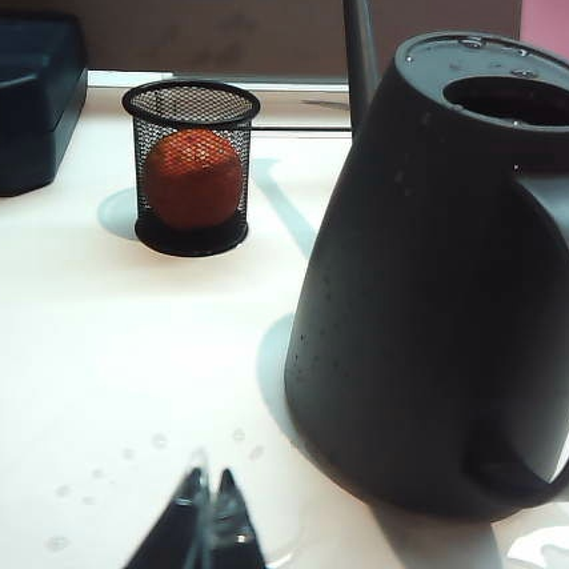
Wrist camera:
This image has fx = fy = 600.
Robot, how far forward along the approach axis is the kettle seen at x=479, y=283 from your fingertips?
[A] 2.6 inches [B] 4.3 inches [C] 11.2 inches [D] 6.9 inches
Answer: B
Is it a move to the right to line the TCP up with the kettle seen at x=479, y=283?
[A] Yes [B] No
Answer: A
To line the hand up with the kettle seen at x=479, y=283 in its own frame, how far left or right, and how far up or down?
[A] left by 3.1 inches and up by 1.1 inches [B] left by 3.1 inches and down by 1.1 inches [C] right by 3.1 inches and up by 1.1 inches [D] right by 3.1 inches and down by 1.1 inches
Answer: D
